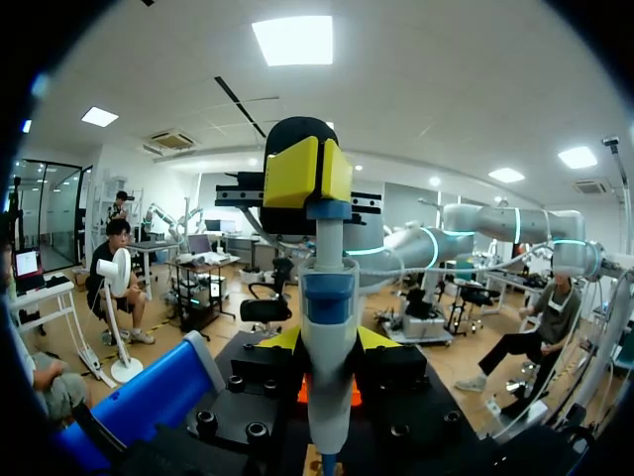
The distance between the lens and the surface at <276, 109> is 2.19 m.
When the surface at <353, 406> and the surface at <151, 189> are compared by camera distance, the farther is the surface at <151, 189>.
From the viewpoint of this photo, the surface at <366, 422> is 0.35 m away.
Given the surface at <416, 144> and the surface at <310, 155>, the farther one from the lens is the surface at <416, 144>.
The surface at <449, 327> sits 2.20 m from the camera.
